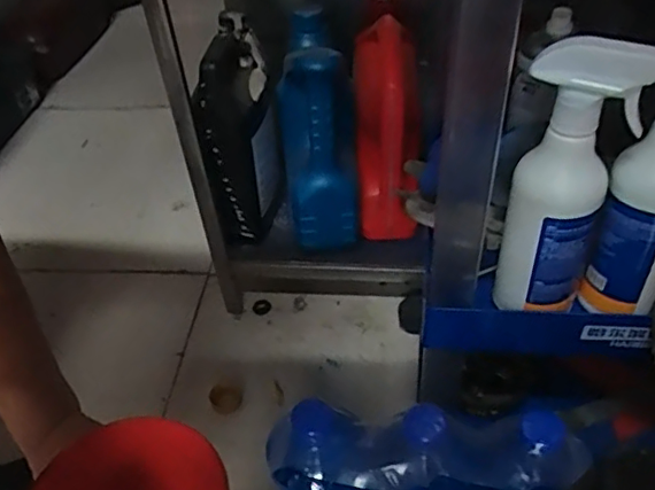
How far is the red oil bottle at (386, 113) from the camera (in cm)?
93.7
